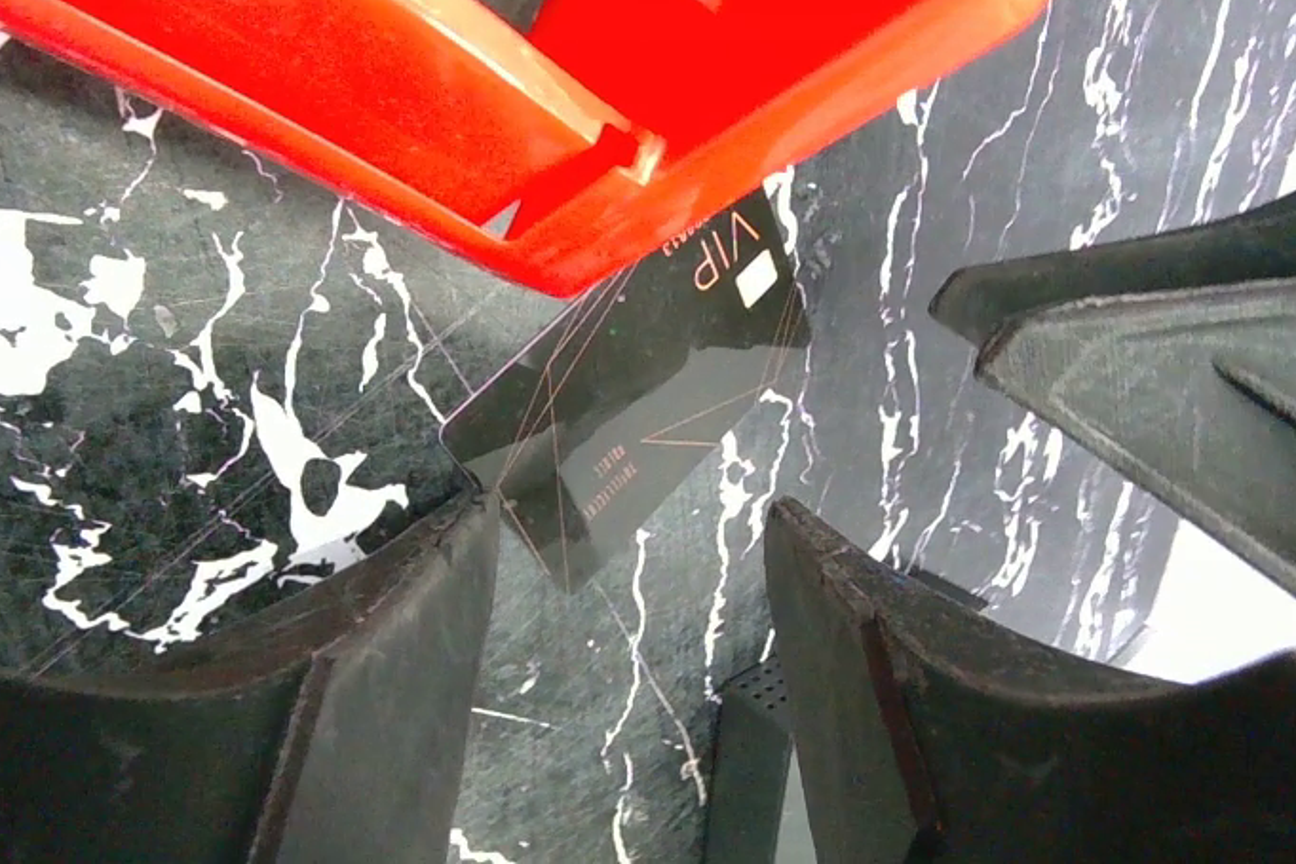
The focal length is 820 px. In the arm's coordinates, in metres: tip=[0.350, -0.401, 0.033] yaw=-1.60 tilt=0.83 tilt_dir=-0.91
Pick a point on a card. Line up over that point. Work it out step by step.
Card: pixel (595, 422)
Spot straight below the gripper: (566, 478)
Error right in the picture: about 0.008 m
Error up in the picture: about 0.010 m
Picture right, in the arm's axes = (cos(yaw), sin(yaw)) = (cos(-1.60), sin(-1.60)) = (-0.029, -1.000)
Picture up, in the arm's axes = (-sin(yaw), cos(yaw)) = (1.000, -0.029)
Move = error right * picture right + error up * picture up = 0.008 * (-0.029, -1.000) + 0.010 * (1.000, -0.029) = (0.010, -0.008) m
Target = tip + move = (0.350, -0.401) + (0.010, -0.008) = (0.360, -0.409) m
Distance to move = sqrt(0.010^2 + (-0.008)^2) = 0.013 m
Lined up already (within 0.02 m)? 0.013 < 0.02, so yes
